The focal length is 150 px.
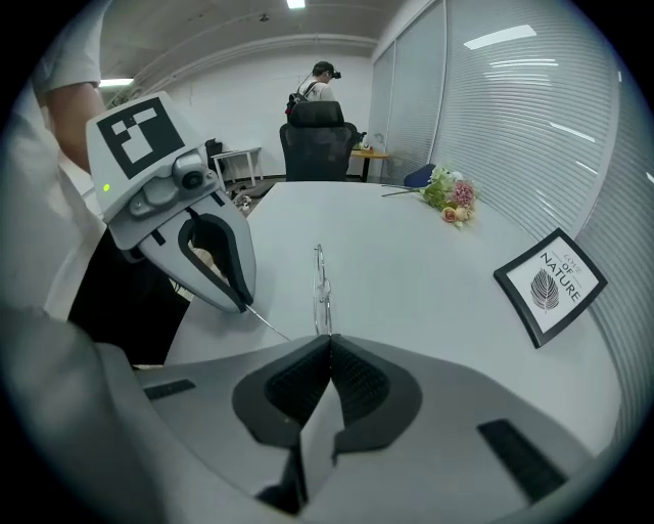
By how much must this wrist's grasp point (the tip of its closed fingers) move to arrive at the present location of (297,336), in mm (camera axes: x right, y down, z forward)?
(-25, 22, 39)

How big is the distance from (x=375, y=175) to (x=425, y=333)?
2936 mm

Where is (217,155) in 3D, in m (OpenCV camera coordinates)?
(-2.565, -2.410, 2.642)

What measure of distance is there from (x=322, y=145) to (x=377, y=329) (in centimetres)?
112.1

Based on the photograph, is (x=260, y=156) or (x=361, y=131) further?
(x=260, y=156)

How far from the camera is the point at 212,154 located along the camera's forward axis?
2.663 meters

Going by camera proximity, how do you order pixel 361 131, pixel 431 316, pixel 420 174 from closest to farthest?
pixel 431 316 → pixel 420 174 → pixel 361 131

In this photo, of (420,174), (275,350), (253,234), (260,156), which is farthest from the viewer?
(260,156)

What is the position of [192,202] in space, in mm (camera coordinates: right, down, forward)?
(-117, -50, 102)

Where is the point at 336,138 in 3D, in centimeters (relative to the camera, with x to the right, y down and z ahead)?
(4.3, -80.5, 86.2)

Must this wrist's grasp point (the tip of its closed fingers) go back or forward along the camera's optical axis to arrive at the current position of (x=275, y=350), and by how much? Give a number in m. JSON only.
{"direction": "back", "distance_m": 0.029}

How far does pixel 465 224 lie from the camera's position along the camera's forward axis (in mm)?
344

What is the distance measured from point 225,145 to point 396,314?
458.4 cm

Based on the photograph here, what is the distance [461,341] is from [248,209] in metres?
2.297

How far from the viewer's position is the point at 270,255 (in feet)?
0.766

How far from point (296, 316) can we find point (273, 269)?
0.082 m

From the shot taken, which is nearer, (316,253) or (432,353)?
(432,353)

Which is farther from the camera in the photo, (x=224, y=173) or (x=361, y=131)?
(x=224, y=173)

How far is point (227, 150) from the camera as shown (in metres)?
2.826

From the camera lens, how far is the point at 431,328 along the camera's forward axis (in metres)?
0.150

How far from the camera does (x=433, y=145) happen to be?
0.942 m

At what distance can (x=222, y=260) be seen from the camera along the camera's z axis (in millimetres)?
146

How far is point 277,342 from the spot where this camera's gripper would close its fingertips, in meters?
0.064

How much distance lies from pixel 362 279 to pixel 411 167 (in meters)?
1.746

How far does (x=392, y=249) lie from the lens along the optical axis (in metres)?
0.251

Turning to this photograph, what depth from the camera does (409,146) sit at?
1336 millimetres

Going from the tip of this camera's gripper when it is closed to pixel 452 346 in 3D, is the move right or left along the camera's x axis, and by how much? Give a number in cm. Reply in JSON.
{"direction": "right", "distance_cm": 14.2}
